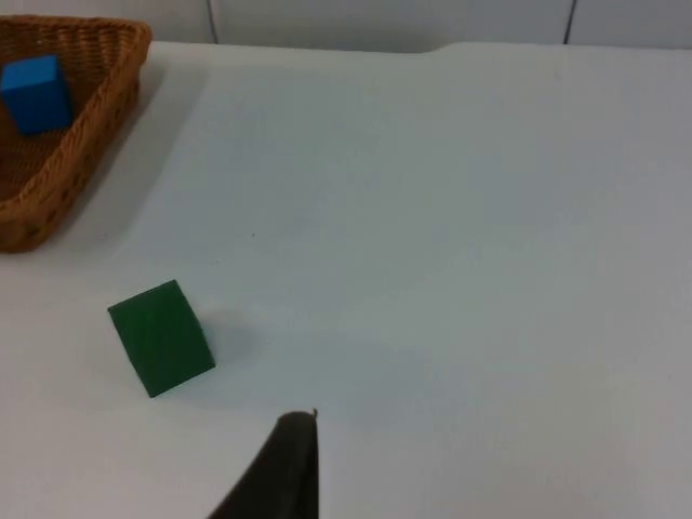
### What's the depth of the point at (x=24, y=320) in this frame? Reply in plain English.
Around 51.0 cm.

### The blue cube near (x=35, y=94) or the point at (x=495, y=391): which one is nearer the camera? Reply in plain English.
It looks like the point at (x=495, y=391) is nearer.

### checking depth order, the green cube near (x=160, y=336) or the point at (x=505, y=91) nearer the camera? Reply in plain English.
I'd say the green cube near (x=160, y=336).

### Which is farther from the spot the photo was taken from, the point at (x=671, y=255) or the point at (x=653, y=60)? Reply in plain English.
My answer is the point at (x=653, y=60).

